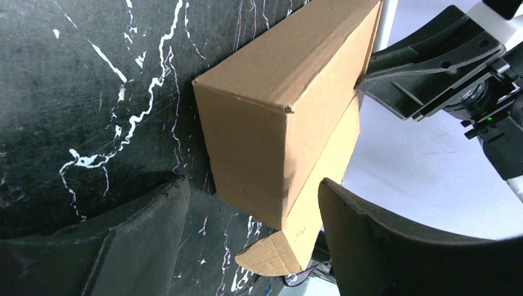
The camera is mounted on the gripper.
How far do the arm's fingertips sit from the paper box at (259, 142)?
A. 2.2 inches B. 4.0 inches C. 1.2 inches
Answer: C.
